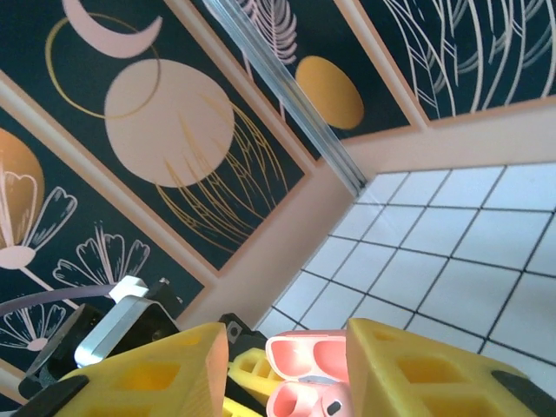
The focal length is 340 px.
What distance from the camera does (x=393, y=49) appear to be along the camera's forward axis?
1.795 ft

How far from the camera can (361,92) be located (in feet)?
2.17

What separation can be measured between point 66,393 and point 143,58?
2.354ft

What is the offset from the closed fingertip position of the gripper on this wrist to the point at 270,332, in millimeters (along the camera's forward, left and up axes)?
(568, 16, -197)

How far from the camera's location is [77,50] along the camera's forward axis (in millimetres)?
607

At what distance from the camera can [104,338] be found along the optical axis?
16.7 centimetres

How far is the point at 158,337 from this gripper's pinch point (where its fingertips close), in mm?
113

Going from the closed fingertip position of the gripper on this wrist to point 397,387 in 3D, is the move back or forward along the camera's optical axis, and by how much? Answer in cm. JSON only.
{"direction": "back", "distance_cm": 3.5}

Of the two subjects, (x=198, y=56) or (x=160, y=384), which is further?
(x=198, y=56)

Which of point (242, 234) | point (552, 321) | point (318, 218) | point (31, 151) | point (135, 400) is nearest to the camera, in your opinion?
point (135, 400)

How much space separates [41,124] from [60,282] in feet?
0.92

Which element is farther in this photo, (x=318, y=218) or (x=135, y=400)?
(x=318, y=218)

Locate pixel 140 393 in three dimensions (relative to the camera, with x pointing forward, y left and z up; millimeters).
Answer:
(58, 24, -31)

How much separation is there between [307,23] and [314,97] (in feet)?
0.58

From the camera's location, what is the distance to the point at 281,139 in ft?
2.63

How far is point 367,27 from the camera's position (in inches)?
21.53

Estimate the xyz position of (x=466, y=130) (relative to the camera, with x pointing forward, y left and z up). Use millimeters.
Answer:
(568, -316, 136)

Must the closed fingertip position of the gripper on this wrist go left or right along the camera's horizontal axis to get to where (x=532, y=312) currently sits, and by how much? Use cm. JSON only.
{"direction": "right", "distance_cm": 28.1}

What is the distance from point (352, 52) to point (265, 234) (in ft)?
1.37

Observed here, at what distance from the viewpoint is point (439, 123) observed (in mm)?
597

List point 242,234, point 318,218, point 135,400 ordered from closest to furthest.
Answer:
point 135,400 → point 242,234 → point 318,218

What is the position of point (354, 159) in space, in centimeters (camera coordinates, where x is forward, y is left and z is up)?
(85.3, -18.9, 13.1)

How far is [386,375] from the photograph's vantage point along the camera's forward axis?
0.203 feet

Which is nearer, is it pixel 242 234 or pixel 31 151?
pixel 31 151

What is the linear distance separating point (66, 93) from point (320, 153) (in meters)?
0.54

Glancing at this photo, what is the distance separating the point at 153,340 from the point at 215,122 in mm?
615

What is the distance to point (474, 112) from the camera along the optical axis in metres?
0.53
